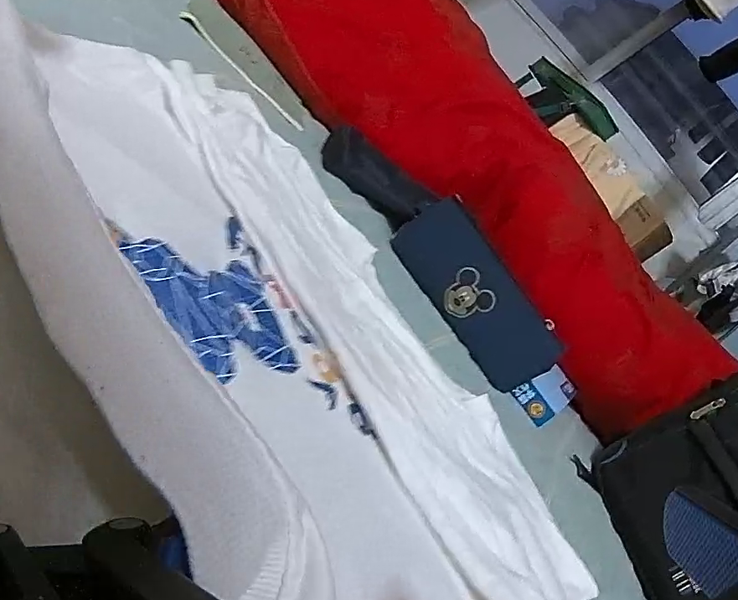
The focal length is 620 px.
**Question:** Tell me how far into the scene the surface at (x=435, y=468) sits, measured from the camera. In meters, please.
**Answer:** 0.323 meters.

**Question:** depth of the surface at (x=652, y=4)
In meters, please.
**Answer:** 2.298 meters.

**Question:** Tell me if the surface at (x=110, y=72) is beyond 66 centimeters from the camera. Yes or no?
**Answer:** No.

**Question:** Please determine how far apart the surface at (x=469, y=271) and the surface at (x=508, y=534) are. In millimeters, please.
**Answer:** 320 millimeters.

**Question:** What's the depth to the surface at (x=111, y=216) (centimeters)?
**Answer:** 26.0 centimeters.

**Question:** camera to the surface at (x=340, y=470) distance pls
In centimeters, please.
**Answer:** 27.0 centimeters.

